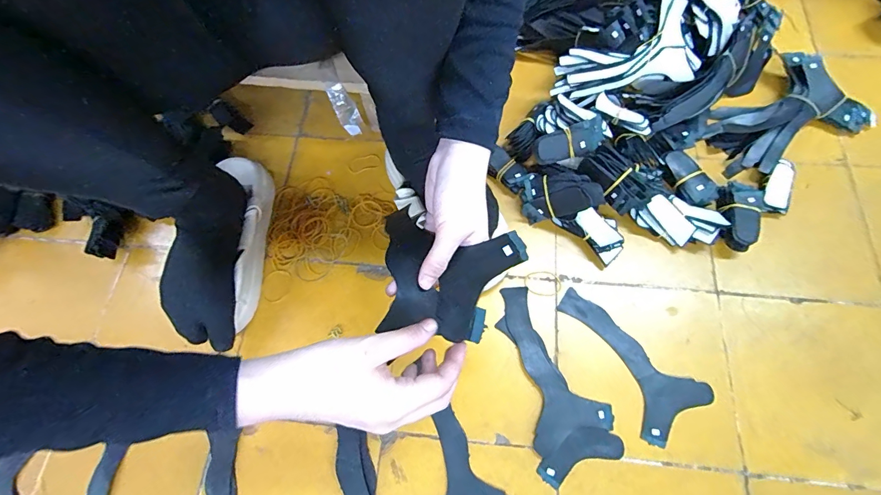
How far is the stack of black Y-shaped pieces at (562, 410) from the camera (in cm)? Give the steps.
Endpoints: (501, 289), (564, 479)
True size: about 24.1 cm
Size in pixels = sqrt((564 - 501)^2 + (479 - 289)^2) = 200 px
Focal length: about 390 px
Distance = focal length * true size / size in pixels = 390 * 24.1 / 200 = 47.0 cm
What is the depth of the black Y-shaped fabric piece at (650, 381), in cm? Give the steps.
Endpoints: (560, 299), (708, 405)
True size: about 22.1 cm
Size in pixels = sqrt((708 - 560)^2 + (405 - 299)^2) = 182 px
Distance = focal length * true size / size in pixels = 390 * 22.1 / 182 = 47.4 cm
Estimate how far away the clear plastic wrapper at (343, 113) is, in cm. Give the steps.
Endpoints: (333, 83), (357, 135)
True size: about 7.8 cm
Size in pixels = sqrt((357 - 333)^2 + (135 - 83)^2) = 57 px
Distance = focal length * true size / size in pixels = 390 * 7.8 / 57 = 53.4 cm
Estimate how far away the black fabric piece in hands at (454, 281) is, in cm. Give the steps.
Endpoints: (389, 239), (528, 257)
True size: about 12.4 cm
Size in pixels = sqrt((528 - 389)^2 + (257 - 239)^2) = 140 px
Distance = focal length * true size / size in pixels = 390 * 12.4 / 140 = 34.5 cm
